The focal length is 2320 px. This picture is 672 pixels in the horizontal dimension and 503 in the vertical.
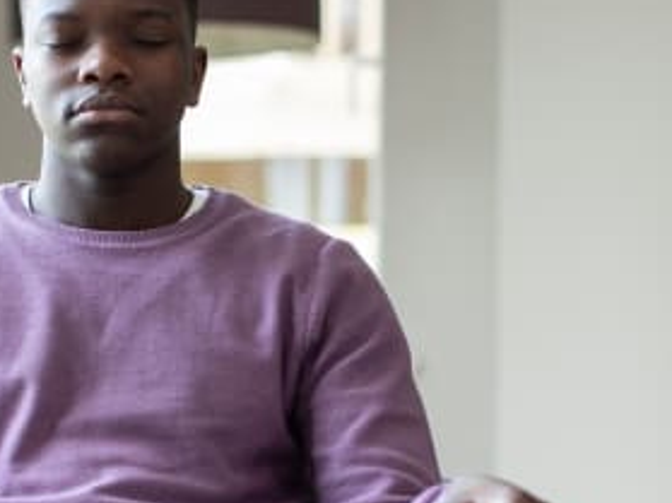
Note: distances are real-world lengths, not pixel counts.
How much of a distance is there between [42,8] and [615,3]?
218cm

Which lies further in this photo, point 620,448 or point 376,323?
point 620,448

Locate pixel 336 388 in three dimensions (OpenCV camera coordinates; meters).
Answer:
(0.00, 0.13, 2.12)

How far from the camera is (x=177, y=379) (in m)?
2.09

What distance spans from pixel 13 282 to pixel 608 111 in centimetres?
224

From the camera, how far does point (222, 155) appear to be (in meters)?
4.58

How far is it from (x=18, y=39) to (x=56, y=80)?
64.9 inches

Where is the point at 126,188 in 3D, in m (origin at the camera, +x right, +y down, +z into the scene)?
(-0.20, -0.06, 2.22)

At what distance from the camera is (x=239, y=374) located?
210 centimetres

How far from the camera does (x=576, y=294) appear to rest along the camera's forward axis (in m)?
4.22

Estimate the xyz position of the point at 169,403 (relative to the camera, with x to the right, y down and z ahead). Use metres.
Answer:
(-0.15, 0.14, 2.08)

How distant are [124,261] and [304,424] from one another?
0.23 meters

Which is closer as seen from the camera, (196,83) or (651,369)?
(196,83)

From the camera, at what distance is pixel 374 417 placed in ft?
6.86

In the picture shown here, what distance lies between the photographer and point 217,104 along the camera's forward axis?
4578mm

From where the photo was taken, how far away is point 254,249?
86.5 inches

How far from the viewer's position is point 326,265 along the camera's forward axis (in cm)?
218

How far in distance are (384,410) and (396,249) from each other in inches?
92.8

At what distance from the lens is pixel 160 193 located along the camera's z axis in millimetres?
2234

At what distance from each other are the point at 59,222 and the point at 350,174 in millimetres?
2402
